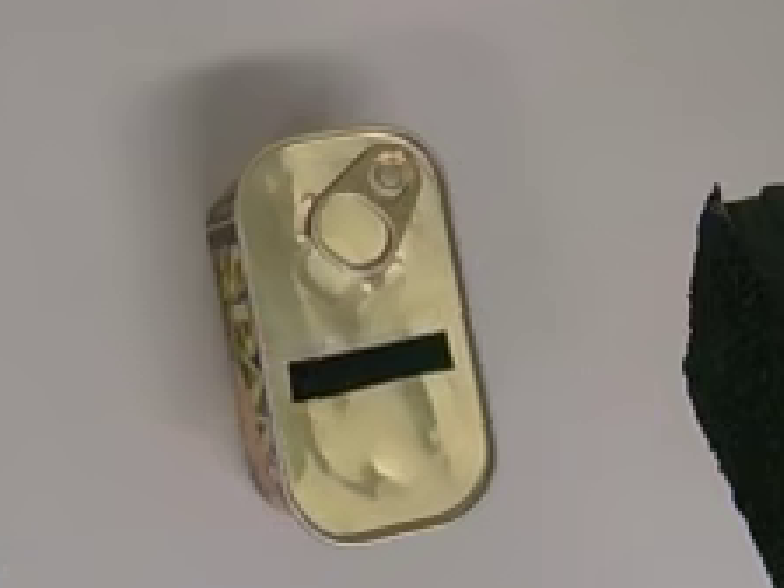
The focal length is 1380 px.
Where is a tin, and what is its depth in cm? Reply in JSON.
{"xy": [372, 442], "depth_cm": 34.0}
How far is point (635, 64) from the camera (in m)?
0.425
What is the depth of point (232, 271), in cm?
35.2
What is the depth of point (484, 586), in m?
0.389
